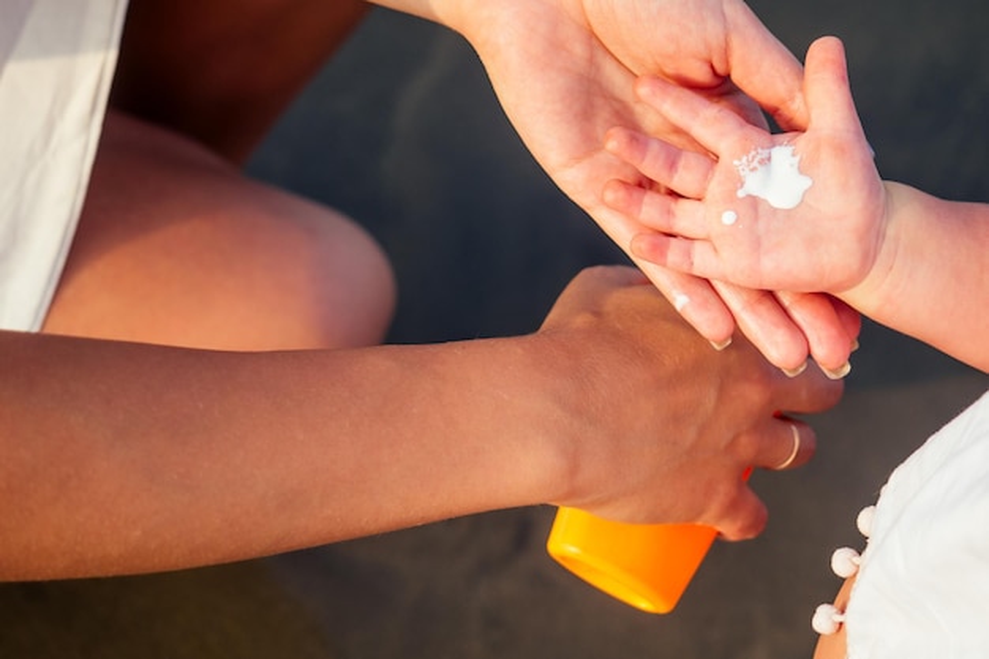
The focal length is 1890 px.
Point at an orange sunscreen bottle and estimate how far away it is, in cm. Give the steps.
Position in the image: (631, 557)
Edge pixels: (547, 542), (699, 566)
Size in pixels = sqrt((699 - 547)**2 + (566 - 542)**2) = 154 px
True size ~ 5.8 cm
Depth = focal length * true size / size in pixels = 1890 * 5.8 / 154 = 71.2 cm
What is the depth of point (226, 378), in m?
0.630
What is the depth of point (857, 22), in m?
0.912
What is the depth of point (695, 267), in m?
0.668
